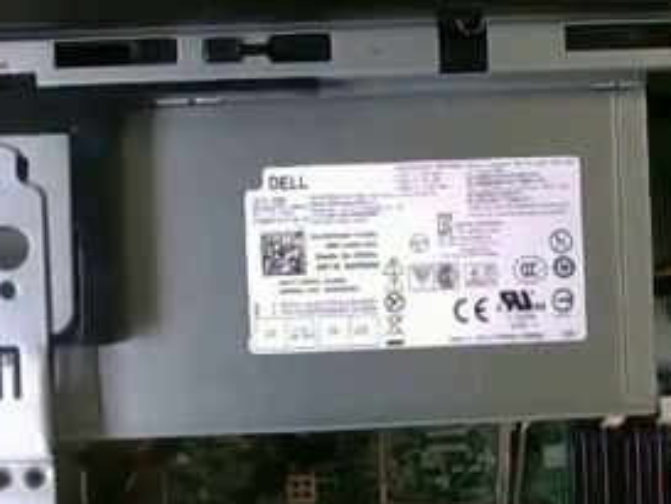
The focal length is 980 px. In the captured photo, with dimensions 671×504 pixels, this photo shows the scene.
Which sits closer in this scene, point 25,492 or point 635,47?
point 25,492

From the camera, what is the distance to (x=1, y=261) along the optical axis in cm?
20.3

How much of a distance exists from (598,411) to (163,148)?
117mm

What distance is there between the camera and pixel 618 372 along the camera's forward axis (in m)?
0.229

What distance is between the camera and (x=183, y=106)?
22.1 cm

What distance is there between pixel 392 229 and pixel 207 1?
65mm

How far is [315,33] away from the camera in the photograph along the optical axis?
21.4 cm

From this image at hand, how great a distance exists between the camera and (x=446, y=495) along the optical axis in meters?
0.368

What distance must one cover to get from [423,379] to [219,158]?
69 mm

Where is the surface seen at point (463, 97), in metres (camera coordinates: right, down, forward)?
(0.029, -0.035, 0.228)

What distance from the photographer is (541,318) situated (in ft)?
0.748

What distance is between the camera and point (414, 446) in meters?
0.367

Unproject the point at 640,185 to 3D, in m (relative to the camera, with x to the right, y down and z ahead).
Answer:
(0.070, -0.015, 0.231)

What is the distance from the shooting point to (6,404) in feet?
0.661

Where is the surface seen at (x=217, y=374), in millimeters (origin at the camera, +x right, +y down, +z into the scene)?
(-27, 28, 221)

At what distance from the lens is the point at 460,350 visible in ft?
0.742

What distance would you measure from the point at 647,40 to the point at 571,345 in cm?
7.0

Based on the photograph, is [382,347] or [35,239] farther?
[382,347]

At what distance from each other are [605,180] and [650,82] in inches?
1.00

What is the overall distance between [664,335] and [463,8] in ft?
0.710

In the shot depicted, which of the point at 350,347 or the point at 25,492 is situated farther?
the point at 350,347
